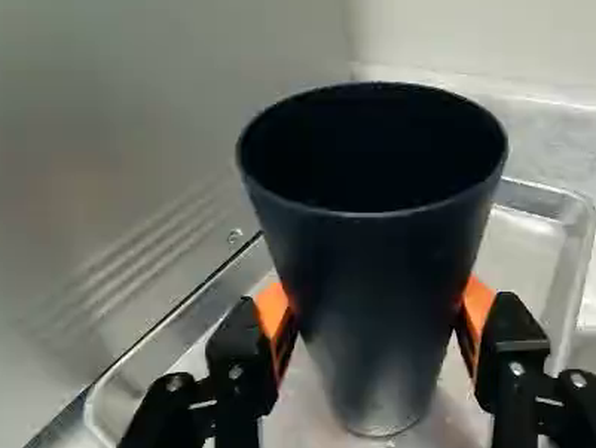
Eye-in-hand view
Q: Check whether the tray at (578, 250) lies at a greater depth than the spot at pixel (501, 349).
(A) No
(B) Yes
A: B
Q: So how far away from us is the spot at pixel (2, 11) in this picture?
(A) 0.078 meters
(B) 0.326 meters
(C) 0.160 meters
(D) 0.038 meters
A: C
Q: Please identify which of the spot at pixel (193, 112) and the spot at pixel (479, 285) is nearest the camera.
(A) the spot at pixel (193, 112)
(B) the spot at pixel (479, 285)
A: B
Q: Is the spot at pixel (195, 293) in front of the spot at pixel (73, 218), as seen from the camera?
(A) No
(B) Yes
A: A
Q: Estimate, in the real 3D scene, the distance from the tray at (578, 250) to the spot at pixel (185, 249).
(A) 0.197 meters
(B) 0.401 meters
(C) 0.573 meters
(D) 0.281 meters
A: D
